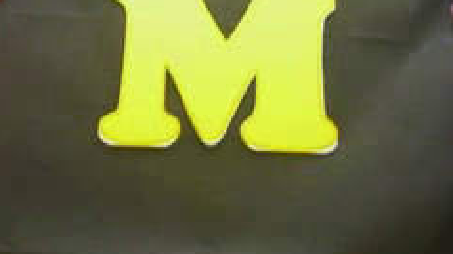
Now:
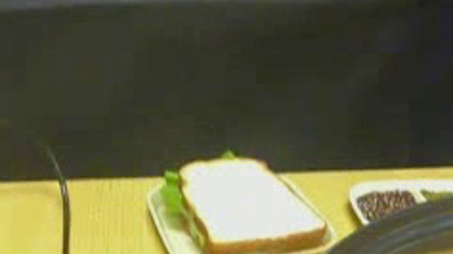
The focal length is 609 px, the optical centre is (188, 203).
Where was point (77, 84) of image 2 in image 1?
out of view
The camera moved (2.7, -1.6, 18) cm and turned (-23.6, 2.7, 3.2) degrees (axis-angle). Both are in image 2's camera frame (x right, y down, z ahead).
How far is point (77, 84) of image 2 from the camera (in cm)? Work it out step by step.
In image 1: out of view, so can't triangulate
Depth by eye: about 68.0 cm
